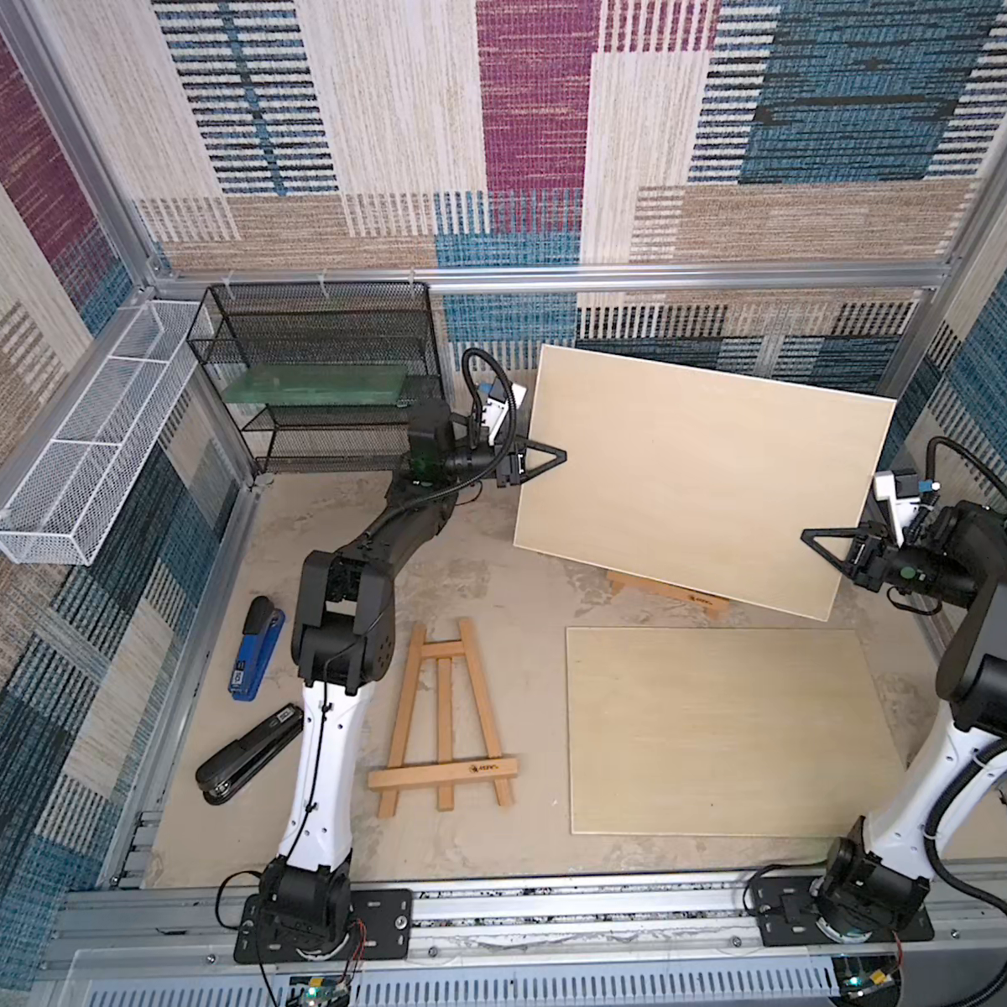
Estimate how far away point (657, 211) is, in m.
0.906
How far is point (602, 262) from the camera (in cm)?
96.5
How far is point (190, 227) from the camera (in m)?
0.902
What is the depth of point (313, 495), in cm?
119.8
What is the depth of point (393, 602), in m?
0.665
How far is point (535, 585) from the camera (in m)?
1.059
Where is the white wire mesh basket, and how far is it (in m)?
(69, 492), 0.732 m
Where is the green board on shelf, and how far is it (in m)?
(261, 383), 1.003 m
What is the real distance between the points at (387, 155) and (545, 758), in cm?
82.7
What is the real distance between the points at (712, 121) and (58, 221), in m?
0.823
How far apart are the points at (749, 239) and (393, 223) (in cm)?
52.1
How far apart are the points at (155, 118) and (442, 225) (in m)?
0.369
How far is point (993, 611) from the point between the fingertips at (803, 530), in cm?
30.1
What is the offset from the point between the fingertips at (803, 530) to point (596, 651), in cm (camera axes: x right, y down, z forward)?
-25.8, 18.8, 14.0
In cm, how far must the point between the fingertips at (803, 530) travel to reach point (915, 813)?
35.0
